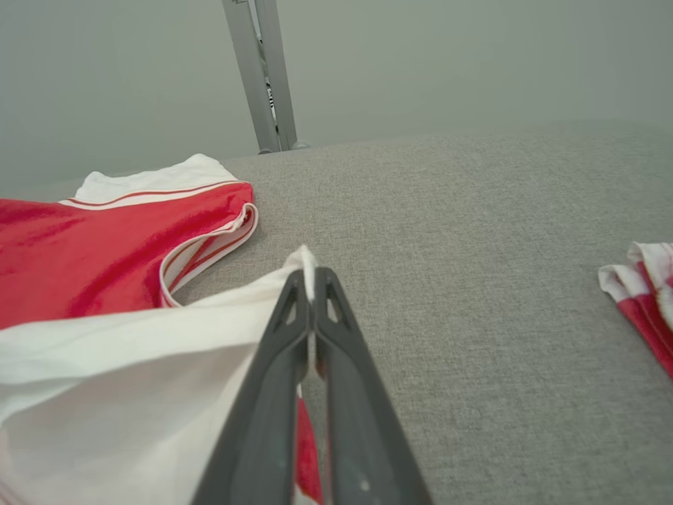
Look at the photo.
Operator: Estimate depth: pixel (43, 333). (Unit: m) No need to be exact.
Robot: 0.10 meters.
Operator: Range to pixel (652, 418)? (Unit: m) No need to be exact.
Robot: 0.14 meters.
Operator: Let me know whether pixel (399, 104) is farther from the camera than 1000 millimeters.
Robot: No.
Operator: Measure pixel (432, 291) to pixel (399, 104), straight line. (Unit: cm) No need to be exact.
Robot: 50 centimeters.
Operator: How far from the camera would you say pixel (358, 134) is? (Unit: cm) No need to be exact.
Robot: 63 centimeters.
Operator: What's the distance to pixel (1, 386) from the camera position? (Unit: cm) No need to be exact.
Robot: 9 centimeters.
